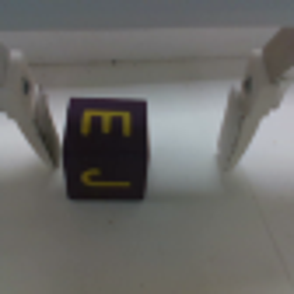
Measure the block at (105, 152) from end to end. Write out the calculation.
Actual span ≈ 4.3 cm
Endpoints: (105, 99), (105, 197)
Span in the image = 197 - 99 = 98 px
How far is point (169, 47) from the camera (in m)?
0.233
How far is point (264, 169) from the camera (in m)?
0.187
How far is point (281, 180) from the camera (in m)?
0.183
